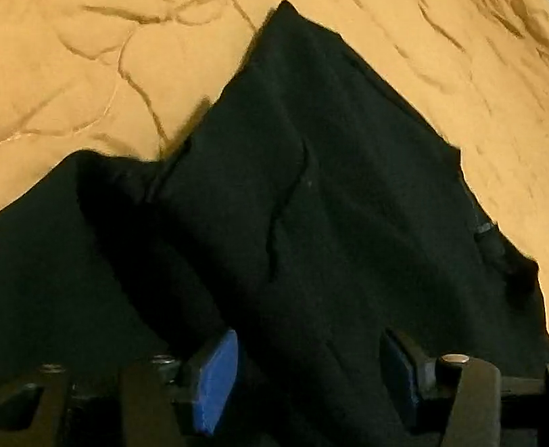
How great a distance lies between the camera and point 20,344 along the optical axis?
129 mm

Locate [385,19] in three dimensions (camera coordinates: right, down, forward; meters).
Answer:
(0.125, -0.237, 0.544)

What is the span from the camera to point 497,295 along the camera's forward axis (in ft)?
1.408

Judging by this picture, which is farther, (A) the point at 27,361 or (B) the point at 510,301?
(B) the point at 510,301

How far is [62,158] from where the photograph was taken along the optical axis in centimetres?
17.1

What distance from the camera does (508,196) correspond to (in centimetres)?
65.2

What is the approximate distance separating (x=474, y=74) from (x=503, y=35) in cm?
52.2

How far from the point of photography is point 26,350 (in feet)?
0.429

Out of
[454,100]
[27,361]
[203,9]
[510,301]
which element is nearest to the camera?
[27,361]

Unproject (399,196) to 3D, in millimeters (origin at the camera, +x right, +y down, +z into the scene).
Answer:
(80, -17, 320)

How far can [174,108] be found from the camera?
229mm

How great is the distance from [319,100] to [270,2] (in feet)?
0.325

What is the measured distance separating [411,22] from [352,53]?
1.170 feet

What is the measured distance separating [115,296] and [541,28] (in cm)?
152.4

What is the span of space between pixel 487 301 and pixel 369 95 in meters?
0.199

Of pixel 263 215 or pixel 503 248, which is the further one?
pixel 503 248

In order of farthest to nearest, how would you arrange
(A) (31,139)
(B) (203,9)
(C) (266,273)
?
(B) (203,9) → (C) (266,273) → (A) (31,139)

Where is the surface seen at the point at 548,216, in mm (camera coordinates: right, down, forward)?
(506, -13, 841)

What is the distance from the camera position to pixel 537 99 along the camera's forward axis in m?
1.286

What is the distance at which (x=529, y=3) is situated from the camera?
1.237 metres

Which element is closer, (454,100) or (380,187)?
(380,187)

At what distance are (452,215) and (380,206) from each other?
115 millimetres

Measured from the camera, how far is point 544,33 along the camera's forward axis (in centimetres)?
129.0
